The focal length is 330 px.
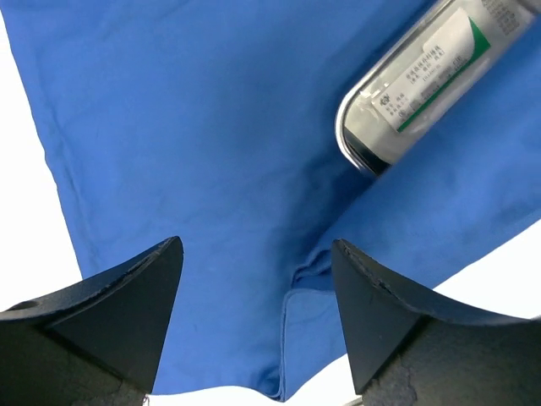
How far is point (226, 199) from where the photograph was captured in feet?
0.881

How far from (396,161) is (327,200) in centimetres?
6.1

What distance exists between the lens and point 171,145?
246 millimetres

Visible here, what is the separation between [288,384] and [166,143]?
0.904 feet

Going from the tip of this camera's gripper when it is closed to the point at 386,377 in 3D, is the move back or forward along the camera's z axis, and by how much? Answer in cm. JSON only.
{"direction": "back", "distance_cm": 6.8}

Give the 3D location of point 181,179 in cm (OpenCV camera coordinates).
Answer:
(-6.8, -2.1, 25.9)

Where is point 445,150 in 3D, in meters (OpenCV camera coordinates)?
(0.114, -0.037, 0.213)

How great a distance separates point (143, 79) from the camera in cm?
22.6

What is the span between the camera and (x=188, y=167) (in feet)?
0.835

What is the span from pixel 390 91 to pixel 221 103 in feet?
0.393

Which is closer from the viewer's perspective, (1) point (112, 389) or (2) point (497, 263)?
(1) point (112, 389)

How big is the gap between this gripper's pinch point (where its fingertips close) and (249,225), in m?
0.131

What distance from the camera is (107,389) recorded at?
8.3 cm

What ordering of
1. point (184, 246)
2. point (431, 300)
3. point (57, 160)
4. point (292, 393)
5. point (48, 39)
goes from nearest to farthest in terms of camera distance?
point (431, 300) < point (48, 39) < point (57, 160) < point (184, 246) < point (292, 393)

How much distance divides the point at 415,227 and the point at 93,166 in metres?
0.239

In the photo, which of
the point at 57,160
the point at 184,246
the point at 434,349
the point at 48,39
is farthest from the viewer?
the point at 184,246

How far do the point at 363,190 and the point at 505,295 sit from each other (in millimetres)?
192

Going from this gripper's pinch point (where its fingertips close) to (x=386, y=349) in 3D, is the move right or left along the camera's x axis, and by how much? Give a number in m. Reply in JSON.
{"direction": "right", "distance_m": 0.034}

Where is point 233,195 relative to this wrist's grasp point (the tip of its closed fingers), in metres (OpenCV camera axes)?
(-0.023, -0.026, 0.118)

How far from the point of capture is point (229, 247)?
29.1 cm

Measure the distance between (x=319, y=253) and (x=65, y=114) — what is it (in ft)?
0.689

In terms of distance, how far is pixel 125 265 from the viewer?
0.355 ft

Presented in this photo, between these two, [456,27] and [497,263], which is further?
[497,263]

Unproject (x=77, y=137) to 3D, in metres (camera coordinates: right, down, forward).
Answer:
(-0.138, -0.050, 0.238)

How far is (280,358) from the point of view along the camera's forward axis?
0.346m

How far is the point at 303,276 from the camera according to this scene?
27.4cm
